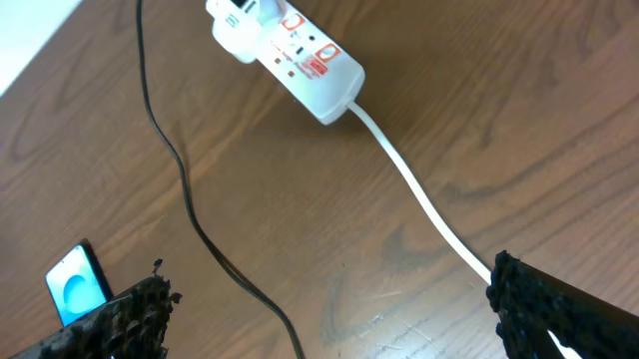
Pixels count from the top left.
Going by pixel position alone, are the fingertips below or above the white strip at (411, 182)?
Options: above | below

below

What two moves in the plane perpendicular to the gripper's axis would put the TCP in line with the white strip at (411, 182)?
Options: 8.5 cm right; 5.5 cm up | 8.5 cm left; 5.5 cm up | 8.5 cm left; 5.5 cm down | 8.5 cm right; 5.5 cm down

8.5 cm right; 5.5 cm down

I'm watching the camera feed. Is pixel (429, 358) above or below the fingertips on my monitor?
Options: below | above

below

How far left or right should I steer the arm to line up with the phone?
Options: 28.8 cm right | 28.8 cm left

28.8 cm left

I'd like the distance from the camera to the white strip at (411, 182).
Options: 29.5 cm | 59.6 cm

29.5 cm

